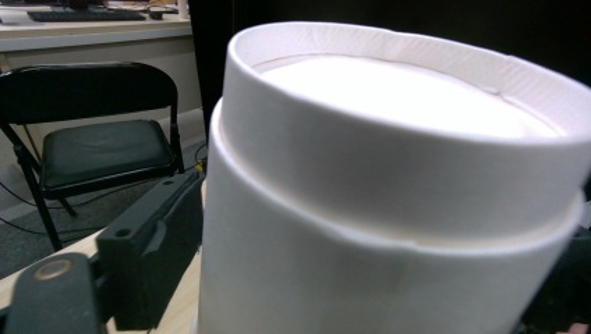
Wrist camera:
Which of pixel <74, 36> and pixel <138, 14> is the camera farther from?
pixel <138, 14>

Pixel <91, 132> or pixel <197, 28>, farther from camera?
pixel <197, 28>

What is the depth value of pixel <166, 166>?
approximately 41.3 inches

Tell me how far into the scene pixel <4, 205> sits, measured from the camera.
approximately 47.3 inches

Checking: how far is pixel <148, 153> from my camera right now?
approximately 41.3 inches

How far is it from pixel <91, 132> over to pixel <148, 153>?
approximately 10.3 inches

